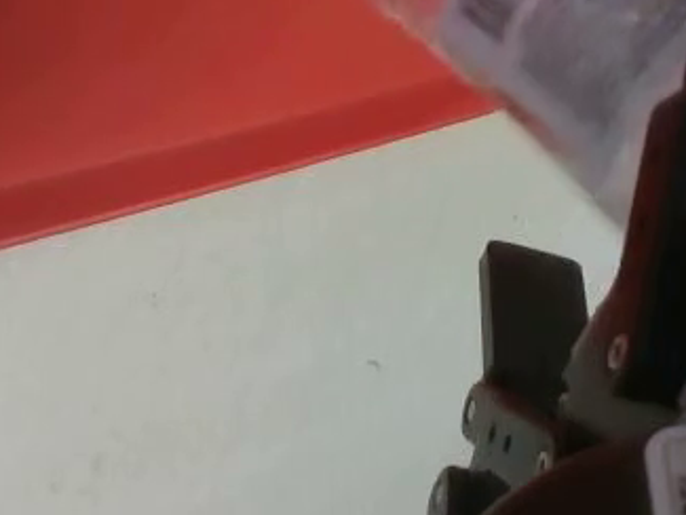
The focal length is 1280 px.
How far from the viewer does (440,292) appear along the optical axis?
1.792ft

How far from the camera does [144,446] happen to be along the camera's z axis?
0.495 m

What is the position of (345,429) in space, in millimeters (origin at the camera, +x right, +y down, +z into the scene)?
(1, 78, 584)

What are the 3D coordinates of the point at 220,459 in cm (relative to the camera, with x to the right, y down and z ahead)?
(-5.0, 8.3, 53.6)

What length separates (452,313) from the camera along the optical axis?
0.566 meters

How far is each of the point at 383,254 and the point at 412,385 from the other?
0.113m

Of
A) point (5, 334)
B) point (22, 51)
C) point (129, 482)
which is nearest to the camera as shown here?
point (22, 51)

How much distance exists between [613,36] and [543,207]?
0.340 m

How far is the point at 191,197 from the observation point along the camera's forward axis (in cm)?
39.2

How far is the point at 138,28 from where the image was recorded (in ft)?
1.137

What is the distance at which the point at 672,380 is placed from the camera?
0.153 meters

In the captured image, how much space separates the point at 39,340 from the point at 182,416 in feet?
0.308

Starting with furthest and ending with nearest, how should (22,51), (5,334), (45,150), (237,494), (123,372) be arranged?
(237,494) → (123,372) → (5,334) → (45,150) → (22,51)

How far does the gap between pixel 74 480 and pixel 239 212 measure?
0.128 meters

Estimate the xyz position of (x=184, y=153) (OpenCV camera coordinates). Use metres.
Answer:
(-0.047, -0.031, 0.389)

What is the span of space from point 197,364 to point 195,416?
0.033 meters

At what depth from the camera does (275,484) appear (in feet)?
1.903

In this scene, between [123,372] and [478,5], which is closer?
[478,5]

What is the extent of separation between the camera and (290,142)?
40.9cm

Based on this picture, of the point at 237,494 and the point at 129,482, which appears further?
the point at 237,494

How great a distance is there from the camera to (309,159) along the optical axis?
0.413 meters

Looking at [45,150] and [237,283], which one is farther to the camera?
[237,283]

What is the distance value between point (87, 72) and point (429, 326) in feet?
0.822
